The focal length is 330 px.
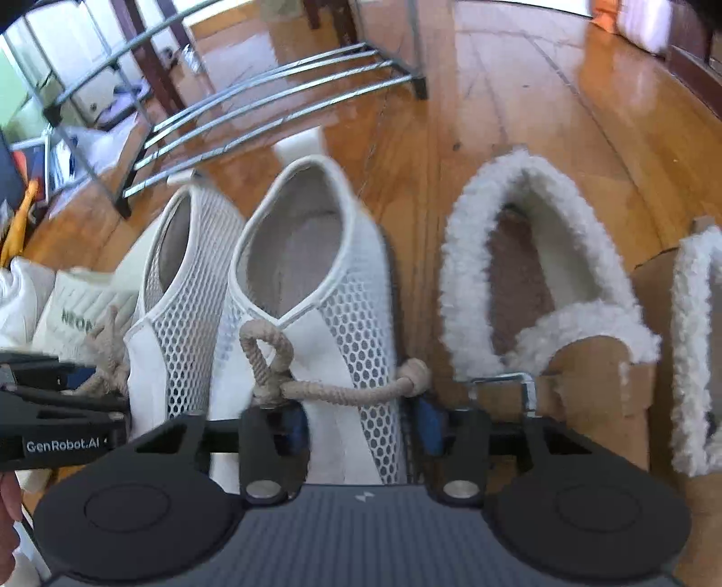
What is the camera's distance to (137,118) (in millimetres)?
666

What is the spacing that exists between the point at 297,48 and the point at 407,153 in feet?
1.935

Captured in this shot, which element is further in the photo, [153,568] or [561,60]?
[561,60]

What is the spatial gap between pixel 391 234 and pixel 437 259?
0.044 metres

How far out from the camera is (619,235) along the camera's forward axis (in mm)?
222

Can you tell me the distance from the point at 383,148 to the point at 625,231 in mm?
253

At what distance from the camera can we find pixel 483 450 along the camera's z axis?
6.9 centimetres

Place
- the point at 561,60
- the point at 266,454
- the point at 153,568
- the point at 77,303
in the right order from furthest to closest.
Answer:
the point at 561,60
the point at 77,303
the point at 266,454
the point at 153,568

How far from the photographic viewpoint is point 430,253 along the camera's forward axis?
0.251 meters

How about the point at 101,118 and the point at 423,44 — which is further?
the point at 101,118

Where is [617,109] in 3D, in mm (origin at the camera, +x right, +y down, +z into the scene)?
(364, -289, 314)

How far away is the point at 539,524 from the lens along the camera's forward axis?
0.043 m

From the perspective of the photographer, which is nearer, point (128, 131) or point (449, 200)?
point (449, 200)

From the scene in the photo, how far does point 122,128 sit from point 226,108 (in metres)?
0.478

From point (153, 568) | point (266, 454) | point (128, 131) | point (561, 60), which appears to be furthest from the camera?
point (128, 131)

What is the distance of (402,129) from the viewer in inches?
13.49

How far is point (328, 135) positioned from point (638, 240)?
0.348 m

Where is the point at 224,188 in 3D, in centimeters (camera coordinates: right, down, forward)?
(-16.0, -14.3, 35.3)

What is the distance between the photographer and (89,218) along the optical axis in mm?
444

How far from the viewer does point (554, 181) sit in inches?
6.06

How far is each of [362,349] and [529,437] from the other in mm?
68

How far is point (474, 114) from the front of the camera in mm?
338

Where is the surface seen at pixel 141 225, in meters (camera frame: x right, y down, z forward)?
(-0.289, -0.114, 0.367)
